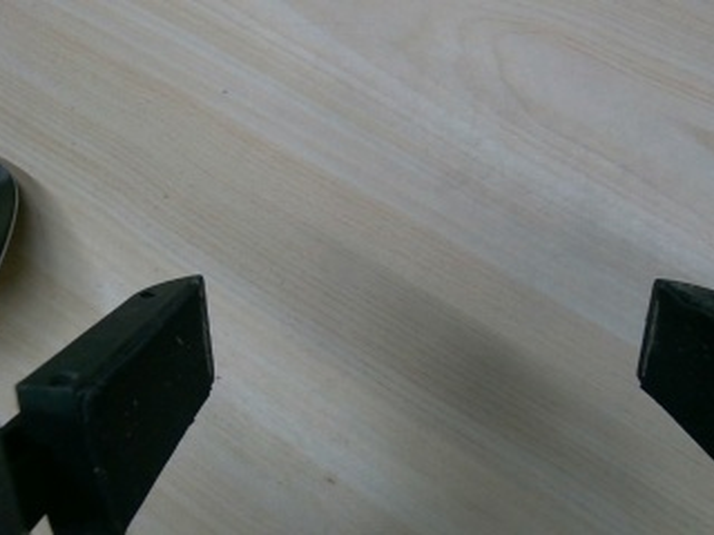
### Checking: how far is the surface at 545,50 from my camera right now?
about 15.8 centimeters

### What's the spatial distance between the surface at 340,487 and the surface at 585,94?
about 14.8 centimeters

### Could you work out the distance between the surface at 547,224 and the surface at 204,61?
about 13.8 centimeters

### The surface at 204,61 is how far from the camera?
about 18.5 centimeters

